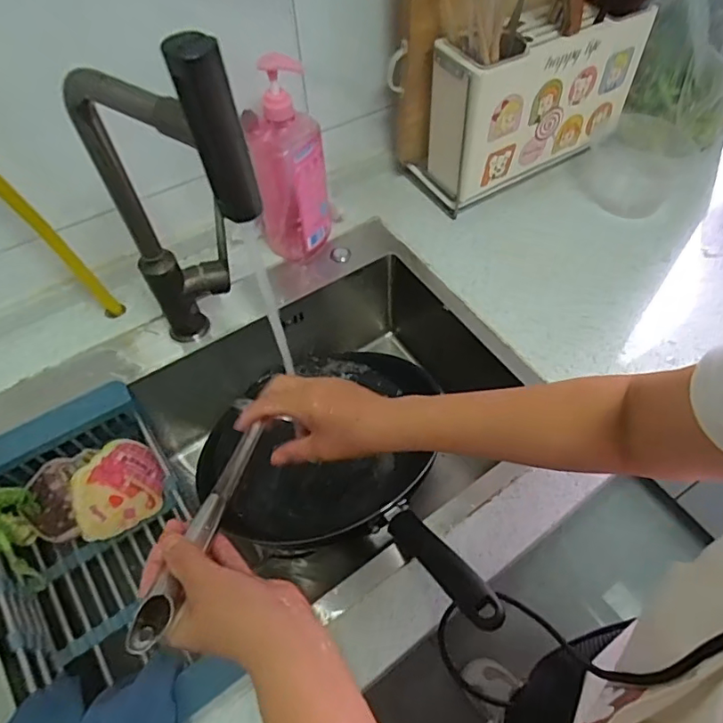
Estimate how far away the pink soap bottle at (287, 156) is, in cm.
70.9
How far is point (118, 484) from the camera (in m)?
0.634
